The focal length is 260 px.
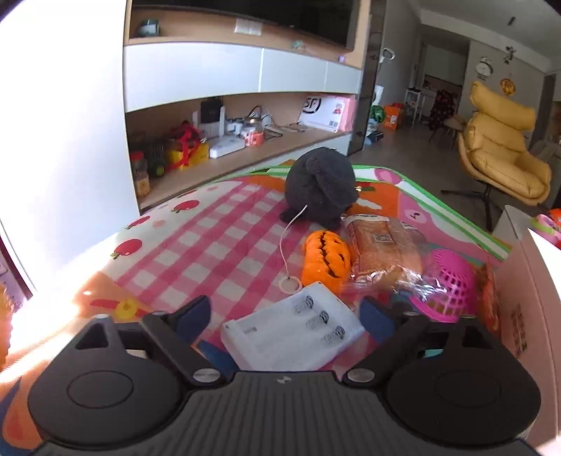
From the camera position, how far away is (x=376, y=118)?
2.21 m

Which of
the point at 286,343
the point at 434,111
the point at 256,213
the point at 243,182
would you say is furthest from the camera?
the point at 434,111

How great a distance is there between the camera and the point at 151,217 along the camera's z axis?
0.26 m

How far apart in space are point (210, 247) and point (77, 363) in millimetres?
169

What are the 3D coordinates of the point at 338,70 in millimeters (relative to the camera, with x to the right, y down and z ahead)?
(339, -1025, 1350)

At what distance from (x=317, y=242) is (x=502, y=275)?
0.20 meters

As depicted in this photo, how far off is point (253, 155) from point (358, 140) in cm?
132.0

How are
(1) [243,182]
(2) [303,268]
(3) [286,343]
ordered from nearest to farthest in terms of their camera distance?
(3) [286,343]
(2) [303,268]
(1) [243,182]

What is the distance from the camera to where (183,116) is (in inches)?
39.88

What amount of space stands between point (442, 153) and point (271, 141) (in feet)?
8.39

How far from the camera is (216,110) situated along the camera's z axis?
1.15 meters

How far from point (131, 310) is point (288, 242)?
0.14m

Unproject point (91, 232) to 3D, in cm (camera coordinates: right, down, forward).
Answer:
(-57.6, -1.5, 63.1)

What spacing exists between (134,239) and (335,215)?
190 mm

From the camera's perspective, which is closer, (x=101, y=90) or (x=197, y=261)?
(x=197, y=261)

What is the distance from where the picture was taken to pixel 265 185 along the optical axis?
312 millimetres

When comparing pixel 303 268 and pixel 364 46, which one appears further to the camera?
pixel 364 46

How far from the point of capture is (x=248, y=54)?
806mm

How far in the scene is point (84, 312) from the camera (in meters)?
0.14

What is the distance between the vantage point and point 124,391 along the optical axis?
0.04 meters

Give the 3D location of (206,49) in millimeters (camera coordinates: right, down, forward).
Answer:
(-249, -607, 662)

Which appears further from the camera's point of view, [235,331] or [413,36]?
[413,36]

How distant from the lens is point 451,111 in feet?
8.92
